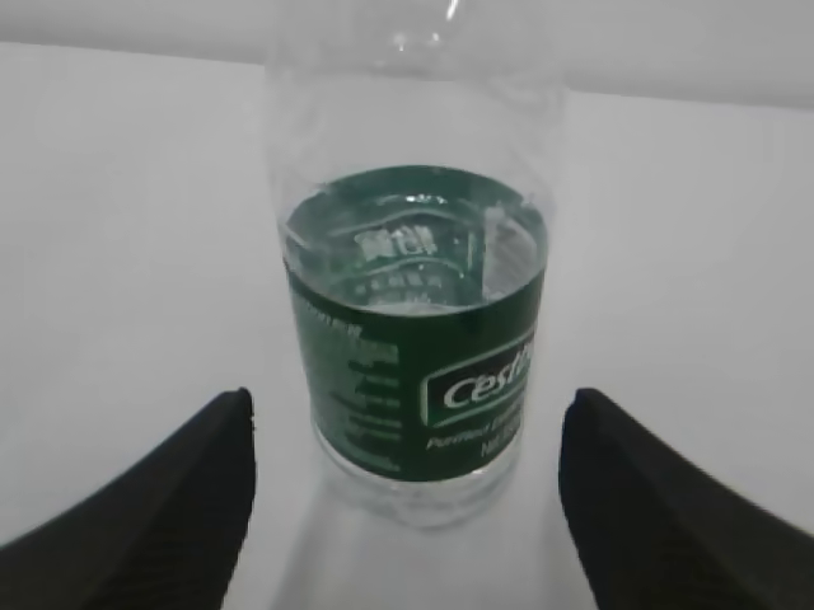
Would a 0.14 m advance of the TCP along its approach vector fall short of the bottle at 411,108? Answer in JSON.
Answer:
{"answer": true}
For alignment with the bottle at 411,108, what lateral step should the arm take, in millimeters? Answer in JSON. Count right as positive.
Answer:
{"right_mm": 10}
